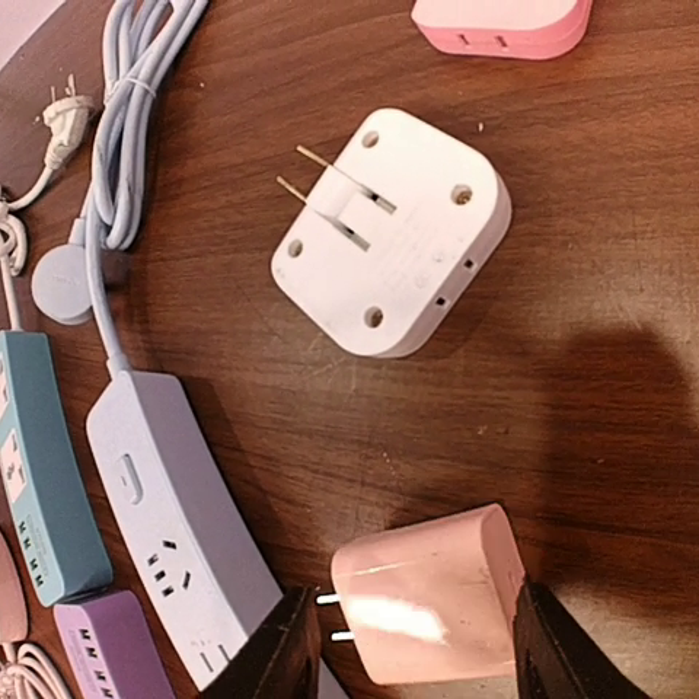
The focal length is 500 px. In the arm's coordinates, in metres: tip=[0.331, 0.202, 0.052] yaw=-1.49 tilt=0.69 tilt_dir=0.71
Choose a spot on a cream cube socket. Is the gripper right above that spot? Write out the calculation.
Cream cube socket: pixel (399, 222)
Going straight down, the gripper lands at: (441, 591)
Gap right in the picture ≈ -0.015 m
Gap up in the picture ≈ 0.092 m
Picture right, in the arm's axes = (cos(yaw), sin(yaw)) = (cos(-1.49), sin(-1.49)) = (0.081, -0.997)
Picture up, in the arm's axes = (-sin(yaw), cos(yaw)) = (0.997, 0.081)
Move = gap right × picture right + gap up × picture up = -0.015 × (0.081, -0.997) + 0.092 × (0.997, 0.081) = (0.091, 0.022) m
Goal = tip + move = (0.331, 0.202) + (0.091, 0.022) = (0.422, 0.224) m
Length of the move = √(0.091² + 0.022²) = 0.094 m
Lined up (within 0.02 m)? 0.094 ≥ 0.02, so no
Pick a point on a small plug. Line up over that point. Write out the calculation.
Small plug: pixel (67, 115)
Going straight down, the gripper lands at: (441, 591)
Gap right in the picture ≈ -0.235 m
Gap up in the picture ≈ 0.216 m
Picture right, in the arm's axes = (cos(yaw), sin(yaw)) = (cos(-1.49), sin(-1.49)) = (0.081, -0.997)
Picture up, in the arm's axes = (-sin(yaw), cos(yaw)) = (0.997, 0.081)
Move = gap right × picture right + gap up × picture up = -0.235 × (0.081, -0.997) + 0.216 × (0.997, 0.081) = (0.196, 0.252) m
Goal = tip + move = (0.331, 0.202) + (0.196, 0.252) = (0.527, 0.454) m
Length of the move = √(0.196² + 0.252²) = 0.319 m
Lined up already (within 0.02 m)? 0.319 ≥ 0.02, so no
